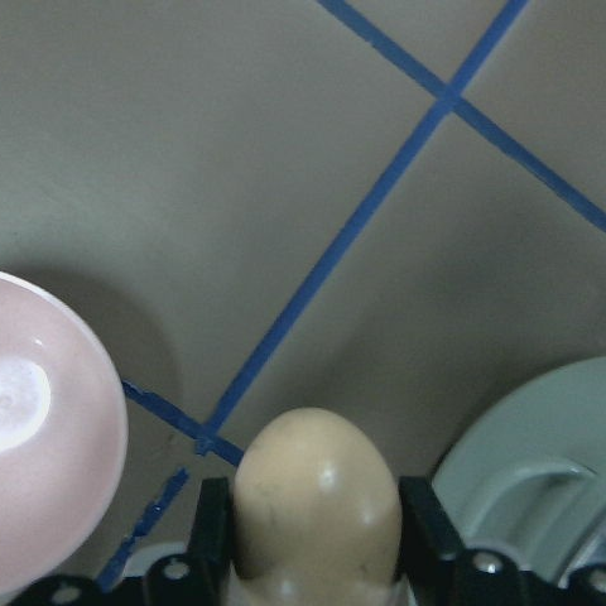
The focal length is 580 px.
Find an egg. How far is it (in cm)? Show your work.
Position in the image: (316, 491)
Edges: (234, 506), (398, 506)
Span in pixels = 398 - 234 = 164 px
Physical span ≈ 3.8 cm
Depth = focal length · physical span / span in pixels = 580 · 3.8 / 164 = 13.4 cm
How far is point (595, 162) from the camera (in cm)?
35.3
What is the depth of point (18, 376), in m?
0.32
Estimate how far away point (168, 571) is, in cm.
11.1
